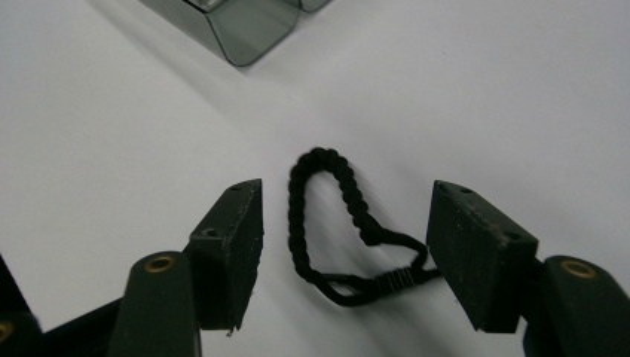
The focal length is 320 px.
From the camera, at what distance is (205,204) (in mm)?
162

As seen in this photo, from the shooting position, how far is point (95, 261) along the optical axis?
6.14 inches

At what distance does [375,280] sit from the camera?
13.3 centimetres

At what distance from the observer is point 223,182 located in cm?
16.6

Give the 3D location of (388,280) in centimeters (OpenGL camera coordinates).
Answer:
(3.0, -4.2, -13.2)

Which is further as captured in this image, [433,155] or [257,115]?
[257,115]

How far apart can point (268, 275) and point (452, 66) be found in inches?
5.91

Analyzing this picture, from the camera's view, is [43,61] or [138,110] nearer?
[138,110]

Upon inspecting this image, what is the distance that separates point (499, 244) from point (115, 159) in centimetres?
19.1

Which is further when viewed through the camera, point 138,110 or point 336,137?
point 138,110

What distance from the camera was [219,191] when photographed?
164 mm

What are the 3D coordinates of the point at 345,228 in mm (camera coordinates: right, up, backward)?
(14, -23, -147)

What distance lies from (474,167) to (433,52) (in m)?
0.077

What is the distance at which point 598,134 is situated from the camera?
153 millimetres

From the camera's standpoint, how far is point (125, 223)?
163 mm

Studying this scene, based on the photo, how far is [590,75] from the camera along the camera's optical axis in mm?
168

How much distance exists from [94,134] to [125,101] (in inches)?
1.06

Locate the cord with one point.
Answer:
[294,219]
